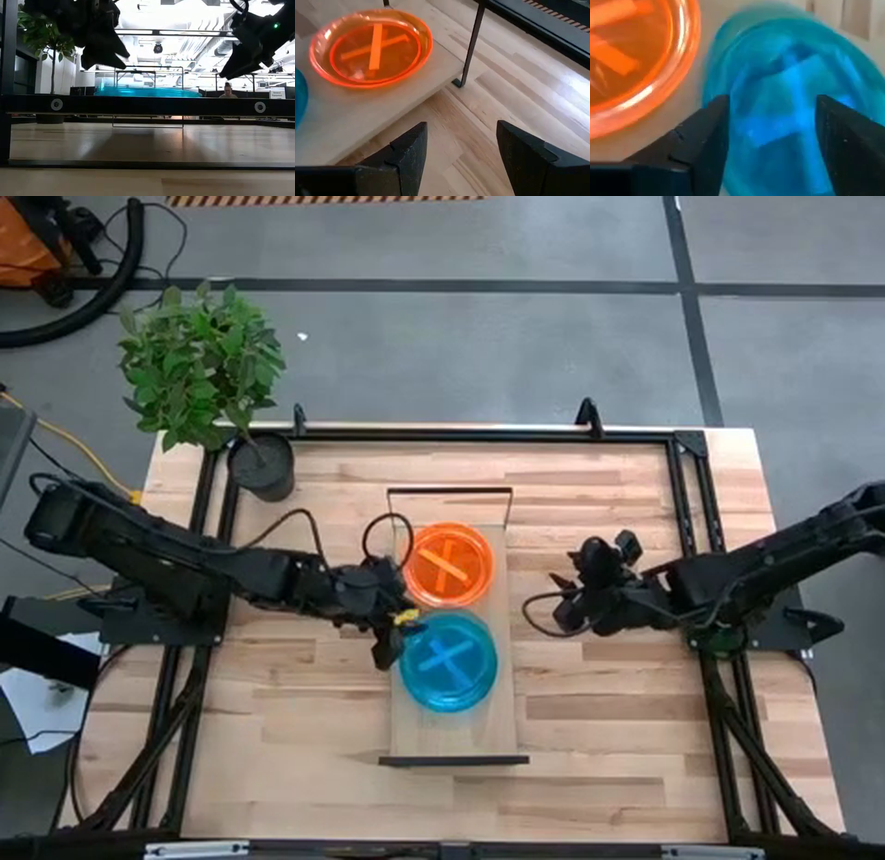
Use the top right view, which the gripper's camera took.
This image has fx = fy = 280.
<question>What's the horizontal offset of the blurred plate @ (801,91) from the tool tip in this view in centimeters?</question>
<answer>right by 2.8 centimeters</answer>
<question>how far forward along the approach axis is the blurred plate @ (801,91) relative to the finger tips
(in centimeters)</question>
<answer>10.0 centimeters</answer>
